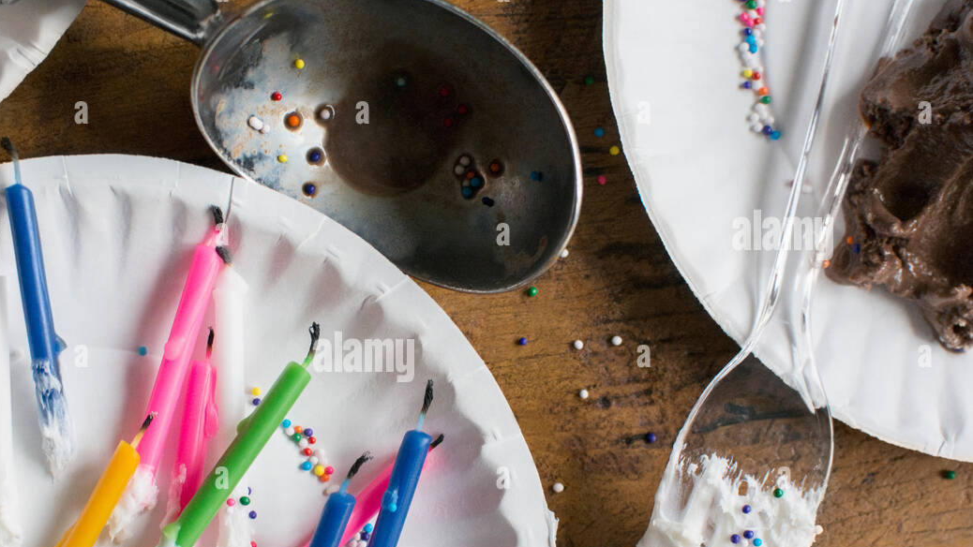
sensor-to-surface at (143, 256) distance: 0.22 m
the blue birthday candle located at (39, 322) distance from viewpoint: 0.21 m
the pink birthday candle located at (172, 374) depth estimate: 0.21 m
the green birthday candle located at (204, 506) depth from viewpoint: 0.21 m
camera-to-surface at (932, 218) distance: 0.22 m
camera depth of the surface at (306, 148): 0.22 m
